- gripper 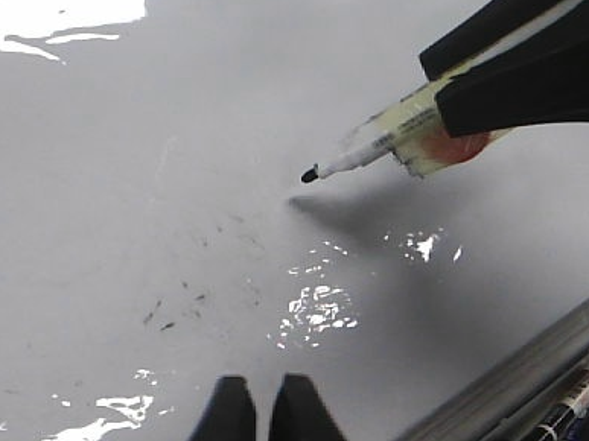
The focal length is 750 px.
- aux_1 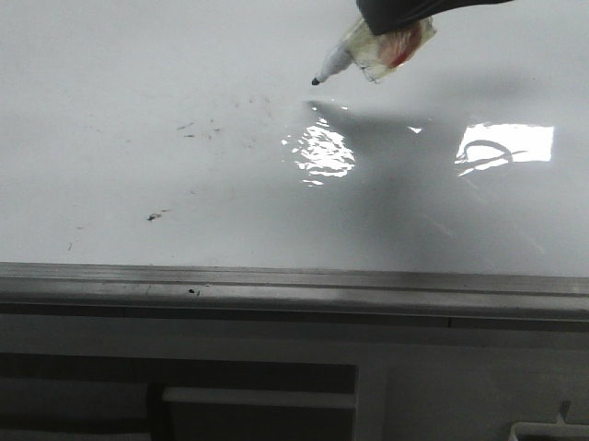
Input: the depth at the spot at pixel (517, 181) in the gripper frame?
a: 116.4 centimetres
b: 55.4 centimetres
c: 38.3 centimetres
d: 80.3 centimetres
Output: c
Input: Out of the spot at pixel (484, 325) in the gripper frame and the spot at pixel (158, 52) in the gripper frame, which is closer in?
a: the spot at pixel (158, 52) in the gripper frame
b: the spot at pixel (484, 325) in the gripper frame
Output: a
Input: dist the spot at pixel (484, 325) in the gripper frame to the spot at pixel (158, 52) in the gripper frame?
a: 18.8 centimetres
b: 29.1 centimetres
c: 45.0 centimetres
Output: a
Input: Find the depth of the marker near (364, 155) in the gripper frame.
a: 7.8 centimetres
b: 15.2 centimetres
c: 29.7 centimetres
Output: c
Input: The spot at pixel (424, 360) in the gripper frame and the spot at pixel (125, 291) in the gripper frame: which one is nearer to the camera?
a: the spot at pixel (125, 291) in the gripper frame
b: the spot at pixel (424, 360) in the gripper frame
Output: a
